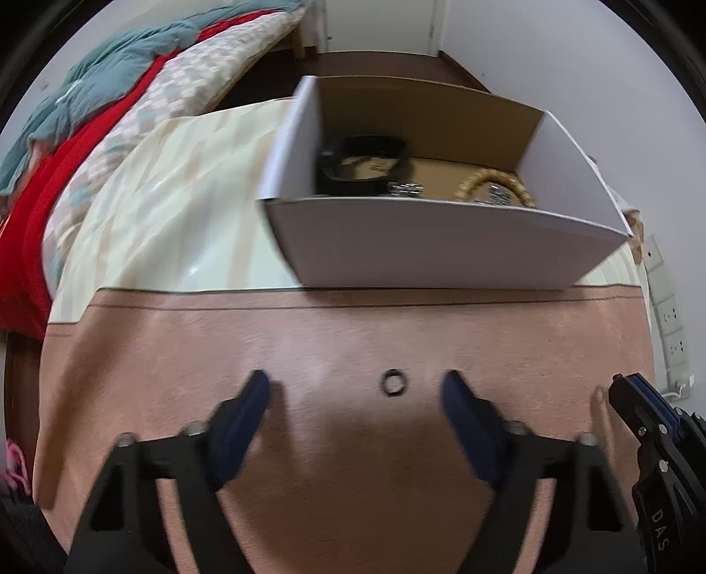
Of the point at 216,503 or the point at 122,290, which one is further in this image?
the point at 122,290

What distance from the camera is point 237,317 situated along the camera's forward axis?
140mm

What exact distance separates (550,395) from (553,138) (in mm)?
175

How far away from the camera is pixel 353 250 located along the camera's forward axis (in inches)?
4.37

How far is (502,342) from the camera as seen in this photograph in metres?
0.135

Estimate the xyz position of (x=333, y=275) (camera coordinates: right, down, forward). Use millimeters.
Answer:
(-10, -12, 133)

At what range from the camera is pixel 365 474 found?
0.110m

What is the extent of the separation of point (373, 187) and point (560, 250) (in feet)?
0.369

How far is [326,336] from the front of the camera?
0.137 meters

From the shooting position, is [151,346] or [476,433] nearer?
[476,433]

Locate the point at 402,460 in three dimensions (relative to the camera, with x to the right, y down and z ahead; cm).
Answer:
(2.3, 7.7, 11.2)

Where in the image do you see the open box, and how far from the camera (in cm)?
(441, 247), 10.7 cm

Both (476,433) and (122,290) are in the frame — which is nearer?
(476,433)

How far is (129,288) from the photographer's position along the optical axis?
129 millimetres

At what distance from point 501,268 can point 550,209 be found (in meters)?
0.092

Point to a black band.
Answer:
[362, 165]

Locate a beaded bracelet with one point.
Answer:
[494,185]

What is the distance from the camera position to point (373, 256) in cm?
11.5

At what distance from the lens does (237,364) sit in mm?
130

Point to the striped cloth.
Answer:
(177,198)

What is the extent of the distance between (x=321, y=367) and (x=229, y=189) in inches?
5.35
